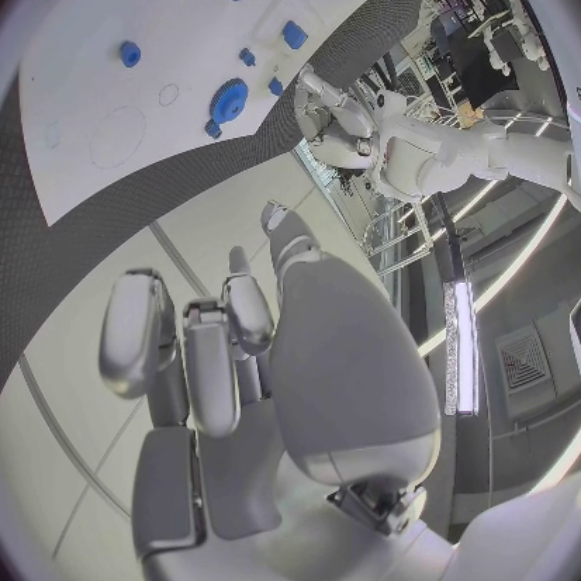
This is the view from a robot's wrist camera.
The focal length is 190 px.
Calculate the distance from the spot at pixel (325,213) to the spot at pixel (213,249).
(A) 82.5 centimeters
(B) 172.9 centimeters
A
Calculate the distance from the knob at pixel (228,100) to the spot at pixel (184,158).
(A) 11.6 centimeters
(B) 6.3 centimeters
A
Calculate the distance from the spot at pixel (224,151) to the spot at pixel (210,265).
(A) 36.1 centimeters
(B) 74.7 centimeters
B
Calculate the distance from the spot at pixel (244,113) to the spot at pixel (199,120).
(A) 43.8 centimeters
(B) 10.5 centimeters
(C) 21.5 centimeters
B
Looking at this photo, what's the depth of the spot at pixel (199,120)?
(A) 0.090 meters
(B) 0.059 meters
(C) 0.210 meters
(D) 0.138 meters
C
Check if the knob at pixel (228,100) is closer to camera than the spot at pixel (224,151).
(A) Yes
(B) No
A
